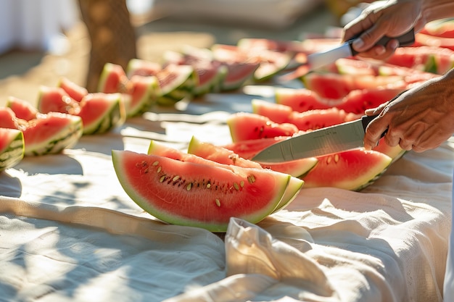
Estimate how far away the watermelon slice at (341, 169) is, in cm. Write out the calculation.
Edges: (303, 187), (391, 158)
Actual span ~ 25.9 cm
Span in the image = sqrt((391 - 303)**2 + (187 - 158)**2) = 93 px
Focal length ~ 670 px
Distance from the camera = focal length * actual span / span in the image = 670 * 25.9 / 93 = 186.6 cm
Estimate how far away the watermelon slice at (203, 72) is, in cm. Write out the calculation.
Edges: (181, 48), (219, 90)
Actual span ~ 24.8 cm
Span in the image = sqrt((219 - 181)**2 + (90 - 48)**2) = 57 px
Distance from the camera = focal length * actual span / span in the image = 670 * 24.8 / 57 = 291.5 cm
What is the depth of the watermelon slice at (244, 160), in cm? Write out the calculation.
Edges: (188, 146), (311, 168)
Actual span ~ 34.0 cm
Span in the image = sqrt((311 - 188)**2 + (168 - 146)**2) = 125 px
Distance from the camera = focal length * actual span / span in the image = 670 * 34.0 / 125 = 182.2 cm
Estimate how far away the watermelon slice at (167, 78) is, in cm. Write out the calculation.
Edges: (127, 74), (196, 82)
Actual span ~ 28.8 cm
Span in the image = sqrt((196 - 127)**2 + (82 - 74)**2) = 69 px
Distance from the camera = focal length * actual span / span in the image = 670 * 28.8 / 69 = 279.7 cm
